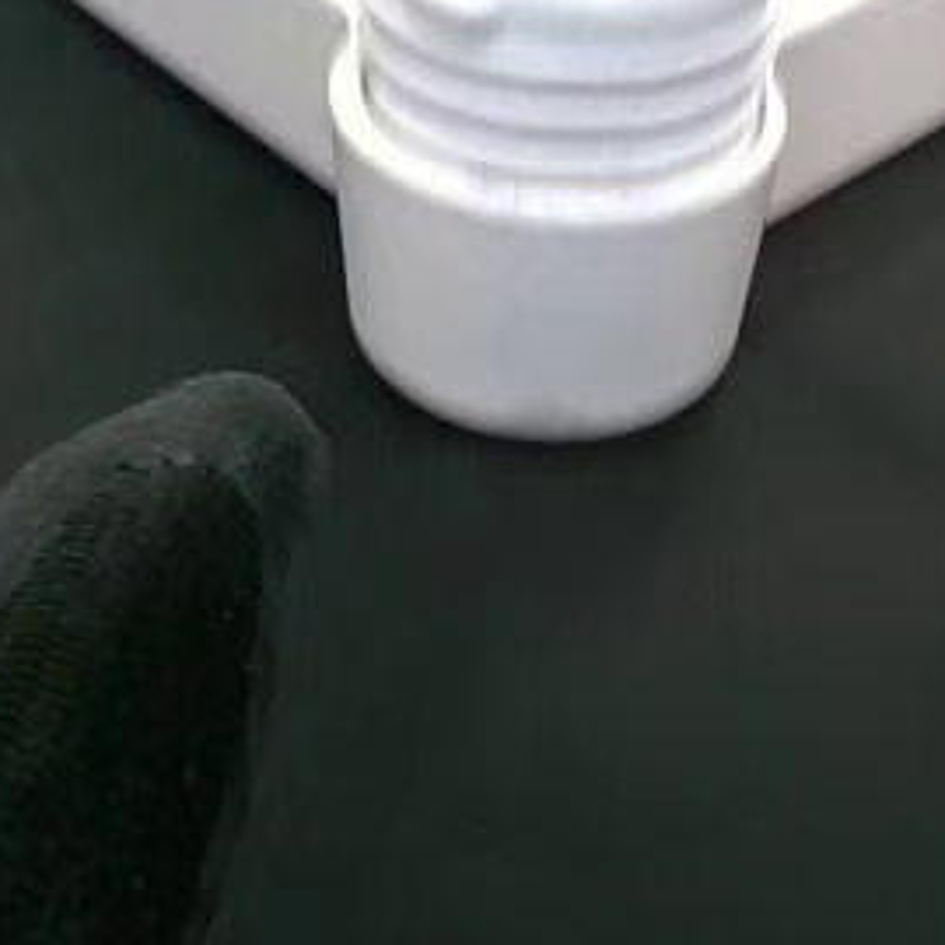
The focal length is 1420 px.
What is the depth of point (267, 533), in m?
0.086
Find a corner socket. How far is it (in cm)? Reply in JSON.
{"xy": [565, 257], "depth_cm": 15.1}
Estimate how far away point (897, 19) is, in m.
0.204
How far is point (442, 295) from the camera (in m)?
0.158
